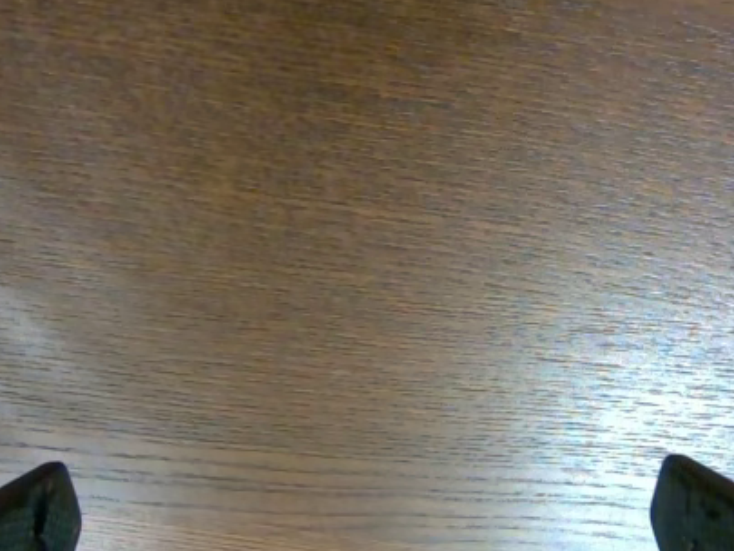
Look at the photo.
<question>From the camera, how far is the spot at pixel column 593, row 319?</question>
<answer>16.1 cm.</answer>
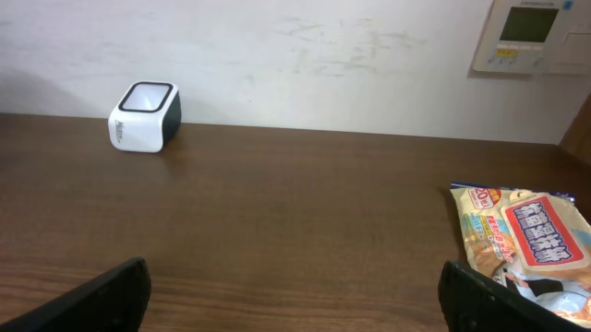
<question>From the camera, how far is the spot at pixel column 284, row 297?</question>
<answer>28.0 cm.</answer>
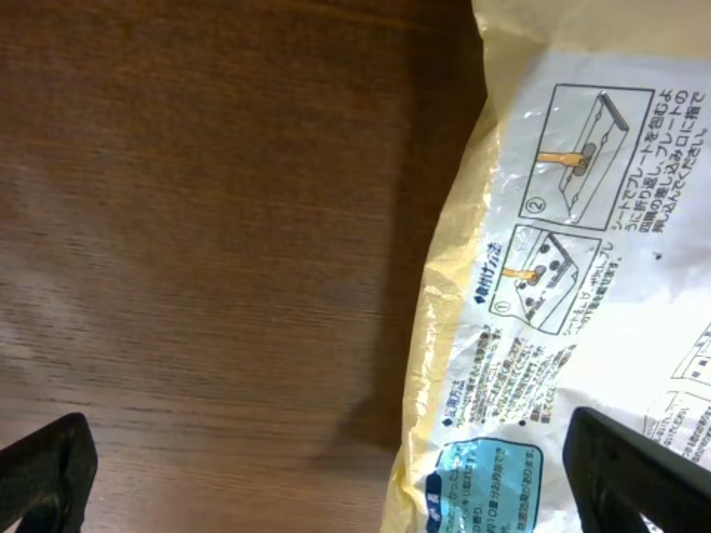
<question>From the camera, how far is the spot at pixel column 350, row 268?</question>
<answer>15.9 cm.</answer>
